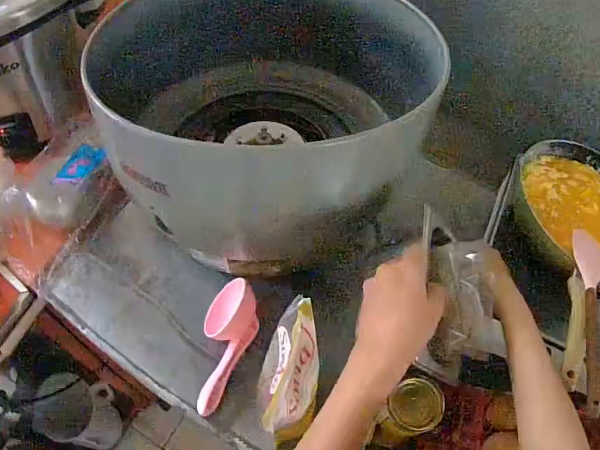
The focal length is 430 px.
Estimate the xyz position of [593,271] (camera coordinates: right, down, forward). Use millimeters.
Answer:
(385, 59, 475)

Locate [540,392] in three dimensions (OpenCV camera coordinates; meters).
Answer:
(0.229, 0.163, 0.350)

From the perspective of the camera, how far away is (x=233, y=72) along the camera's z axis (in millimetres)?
709

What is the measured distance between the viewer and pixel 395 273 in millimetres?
384

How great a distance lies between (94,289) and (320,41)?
560 mm

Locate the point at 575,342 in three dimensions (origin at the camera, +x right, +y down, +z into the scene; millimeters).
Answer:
(315, 136, 414)

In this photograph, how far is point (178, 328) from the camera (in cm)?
65.0

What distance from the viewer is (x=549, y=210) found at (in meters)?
0.593

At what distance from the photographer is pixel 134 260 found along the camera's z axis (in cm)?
71.7

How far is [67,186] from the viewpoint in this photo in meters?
0.690

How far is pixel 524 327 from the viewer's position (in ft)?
1.340

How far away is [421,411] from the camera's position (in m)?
0.477

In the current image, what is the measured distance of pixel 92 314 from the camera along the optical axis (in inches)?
25.85
